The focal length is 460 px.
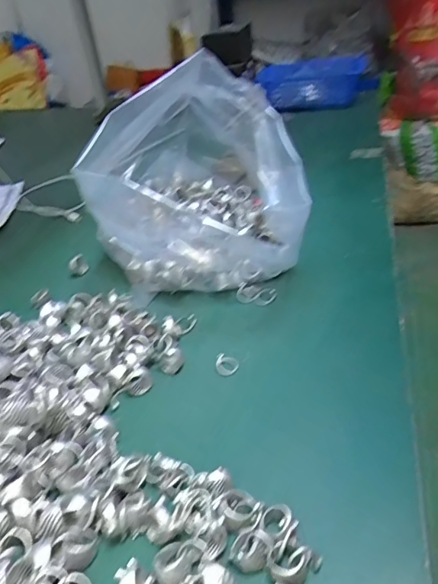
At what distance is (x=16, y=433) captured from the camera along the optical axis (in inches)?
14.06

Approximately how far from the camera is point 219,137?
643 mm

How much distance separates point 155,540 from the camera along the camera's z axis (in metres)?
0.311

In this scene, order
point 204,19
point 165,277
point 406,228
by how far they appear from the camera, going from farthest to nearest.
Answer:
point 406,228, point 204,19, point 165,277

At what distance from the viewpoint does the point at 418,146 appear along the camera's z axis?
6.600ft

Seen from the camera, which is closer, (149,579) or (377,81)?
(149,579)

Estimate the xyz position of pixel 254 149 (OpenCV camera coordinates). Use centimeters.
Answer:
(4.4, -17.8, 57.0)

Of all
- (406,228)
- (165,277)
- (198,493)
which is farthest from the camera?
(406,228)

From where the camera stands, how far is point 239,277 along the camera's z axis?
54.0 cm

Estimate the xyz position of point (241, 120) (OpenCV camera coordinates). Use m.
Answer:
(0.029, -0.220, 0.582)

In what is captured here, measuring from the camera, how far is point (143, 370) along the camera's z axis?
0.424m

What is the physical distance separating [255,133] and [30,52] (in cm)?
217.2

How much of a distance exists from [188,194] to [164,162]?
159 mm

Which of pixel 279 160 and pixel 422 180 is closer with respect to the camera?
pixel 279 160

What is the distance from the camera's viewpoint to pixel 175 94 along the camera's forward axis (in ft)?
1.962

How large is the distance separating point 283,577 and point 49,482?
0.601 feet

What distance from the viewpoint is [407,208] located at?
2.137 metres

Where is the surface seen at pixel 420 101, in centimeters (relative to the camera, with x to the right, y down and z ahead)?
(87.9, -83.2, 198.2)

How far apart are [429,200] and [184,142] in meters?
1.710

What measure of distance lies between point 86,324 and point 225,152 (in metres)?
0.337

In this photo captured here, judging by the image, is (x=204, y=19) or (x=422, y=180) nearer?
(x=204, y=19)

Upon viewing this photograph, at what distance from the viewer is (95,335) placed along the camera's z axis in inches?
18.84

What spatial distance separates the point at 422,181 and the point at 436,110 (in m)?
0.329
